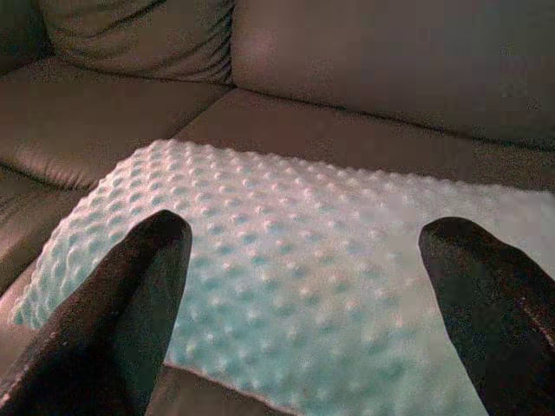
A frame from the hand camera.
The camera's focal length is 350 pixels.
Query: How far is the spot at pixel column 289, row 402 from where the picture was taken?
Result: 7.3 in
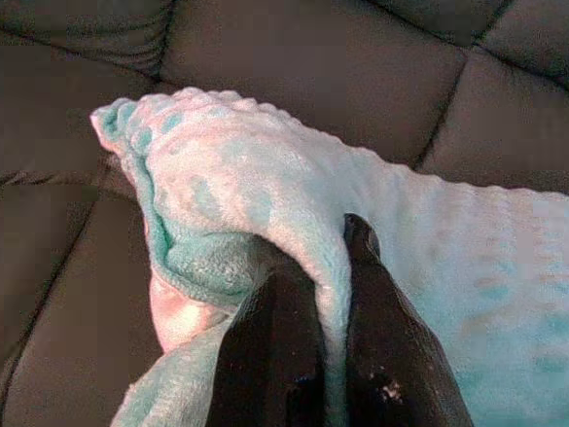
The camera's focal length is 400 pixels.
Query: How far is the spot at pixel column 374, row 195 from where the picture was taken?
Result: 5.4 in
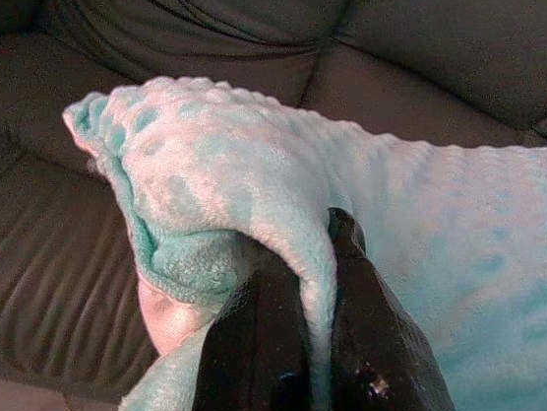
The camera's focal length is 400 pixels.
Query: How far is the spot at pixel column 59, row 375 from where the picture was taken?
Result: 17.3 in
